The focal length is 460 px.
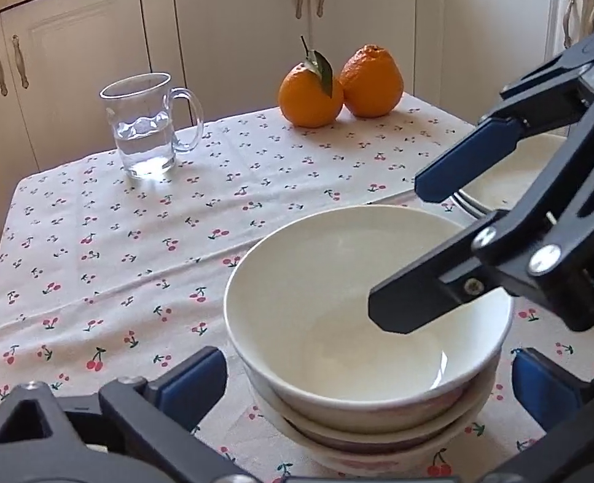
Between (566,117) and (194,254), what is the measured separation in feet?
0.92

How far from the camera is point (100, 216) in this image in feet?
1.39

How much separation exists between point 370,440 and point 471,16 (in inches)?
50.17

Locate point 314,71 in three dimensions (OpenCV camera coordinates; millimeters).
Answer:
(15, -192, 495)

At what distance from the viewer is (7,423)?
0.07 metres

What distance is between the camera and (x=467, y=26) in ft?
3.72

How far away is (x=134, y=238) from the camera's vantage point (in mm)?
384

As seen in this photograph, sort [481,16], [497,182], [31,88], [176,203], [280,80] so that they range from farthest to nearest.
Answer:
[280,80]
[481,16]
[31,88]
[176,203]
[497,182]

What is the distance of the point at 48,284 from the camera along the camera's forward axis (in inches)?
13.57

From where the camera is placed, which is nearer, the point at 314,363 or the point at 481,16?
the point at 314,363

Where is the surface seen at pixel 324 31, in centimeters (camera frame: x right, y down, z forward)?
(6.3, -61.5, 124.3)

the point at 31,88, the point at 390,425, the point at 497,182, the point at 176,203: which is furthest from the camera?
the point at 31,88

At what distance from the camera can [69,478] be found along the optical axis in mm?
57

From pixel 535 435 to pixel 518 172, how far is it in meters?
0.27

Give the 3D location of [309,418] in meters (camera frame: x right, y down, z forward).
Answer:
(0.003, 0.061, 0.150)

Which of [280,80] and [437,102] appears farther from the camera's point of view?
[437,102]

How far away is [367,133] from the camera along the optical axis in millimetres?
526

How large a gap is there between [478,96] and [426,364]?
122.2cm

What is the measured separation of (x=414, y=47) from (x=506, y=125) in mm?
1374

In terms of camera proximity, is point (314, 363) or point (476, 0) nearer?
point (314, 363)

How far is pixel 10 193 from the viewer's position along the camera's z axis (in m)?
1.09

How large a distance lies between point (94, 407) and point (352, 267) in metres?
0.14

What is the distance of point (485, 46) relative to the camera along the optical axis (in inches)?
43.41
